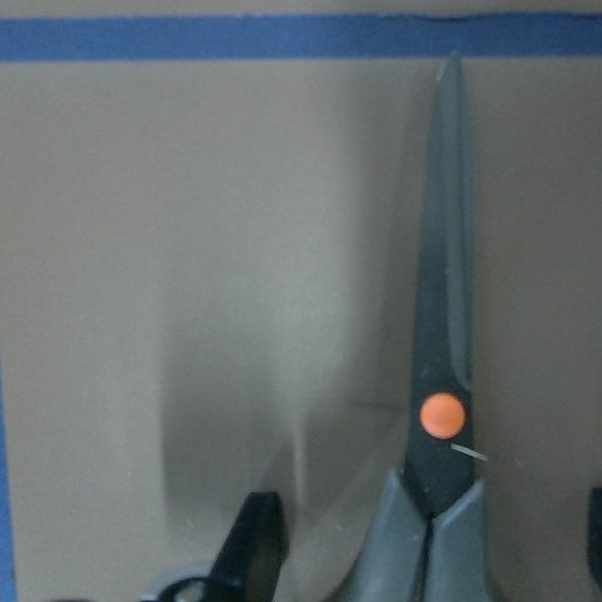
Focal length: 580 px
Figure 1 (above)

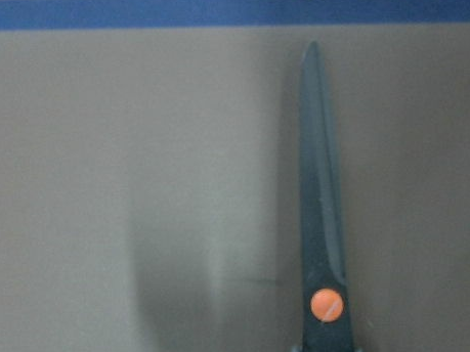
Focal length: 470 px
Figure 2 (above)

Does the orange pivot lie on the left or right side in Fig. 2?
right
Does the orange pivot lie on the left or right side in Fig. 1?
right
